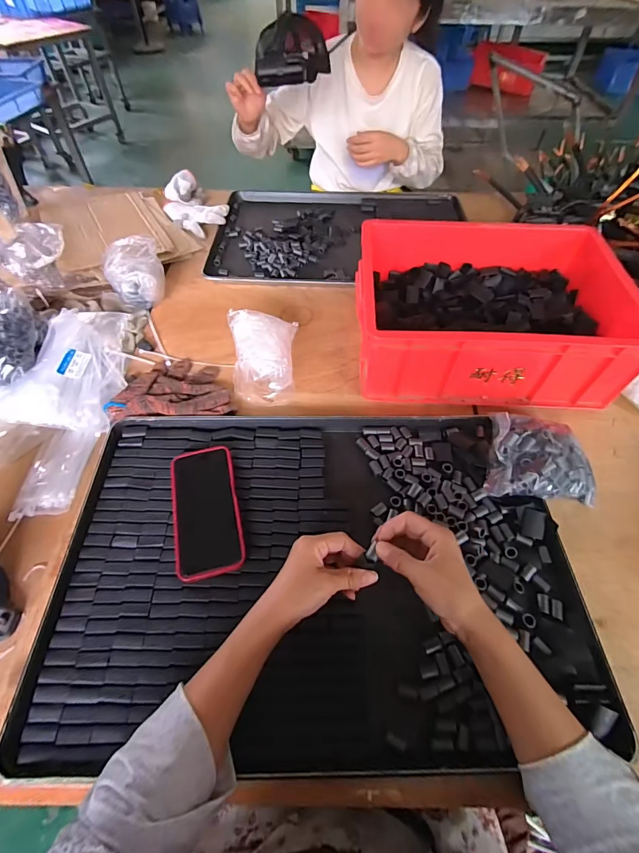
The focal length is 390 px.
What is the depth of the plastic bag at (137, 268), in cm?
74.9
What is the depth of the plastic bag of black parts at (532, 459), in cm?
52.6
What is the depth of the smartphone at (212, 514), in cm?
48.7
